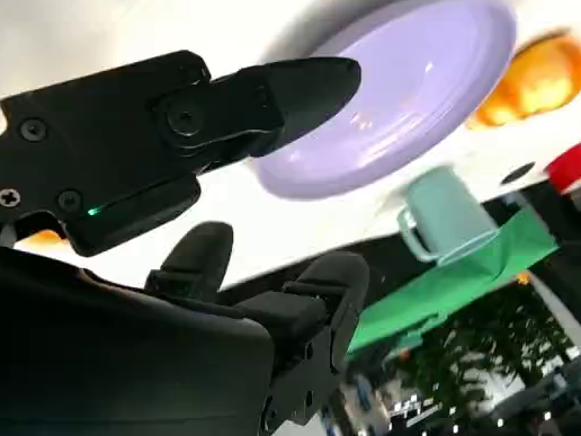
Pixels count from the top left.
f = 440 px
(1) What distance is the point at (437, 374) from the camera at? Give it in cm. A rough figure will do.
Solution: 427 cm
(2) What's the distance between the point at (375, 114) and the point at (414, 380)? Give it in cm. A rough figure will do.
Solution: 450 cm
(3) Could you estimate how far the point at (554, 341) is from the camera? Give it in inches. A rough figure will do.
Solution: 163 in
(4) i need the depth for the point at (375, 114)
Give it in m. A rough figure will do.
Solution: 0.34 m
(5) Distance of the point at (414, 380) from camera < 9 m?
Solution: yes
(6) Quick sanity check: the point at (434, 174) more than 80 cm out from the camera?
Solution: no
